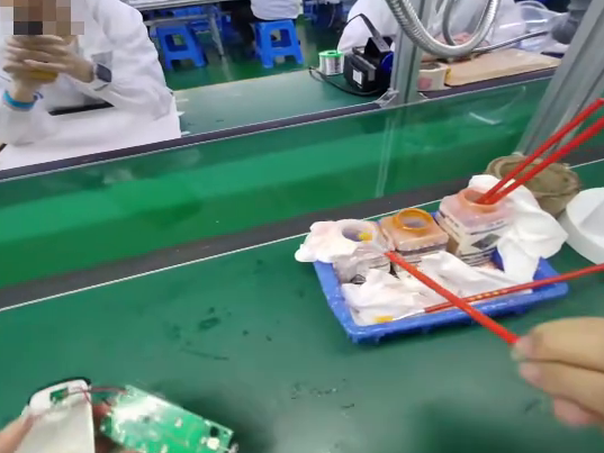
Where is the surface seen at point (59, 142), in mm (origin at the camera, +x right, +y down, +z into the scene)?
(-535, -242, 717)

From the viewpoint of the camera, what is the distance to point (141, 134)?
2.252 feet

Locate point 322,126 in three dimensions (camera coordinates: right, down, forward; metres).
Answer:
(0.056, -0.360, 0.900)

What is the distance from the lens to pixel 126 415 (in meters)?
0.246

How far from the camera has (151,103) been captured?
69.8 cm

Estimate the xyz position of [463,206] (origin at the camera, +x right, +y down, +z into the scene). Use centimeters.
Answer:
(15.2, -2.6, 33.6)

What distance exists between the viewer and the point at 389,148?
2.877 feet

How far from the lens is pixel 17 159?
26.14 inches

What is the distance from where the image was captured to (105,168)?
0.835m

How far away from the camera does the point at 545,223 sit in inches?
13.74

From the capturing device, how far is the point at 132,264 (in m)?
0.466

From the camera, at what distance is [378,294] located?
14.35 inches
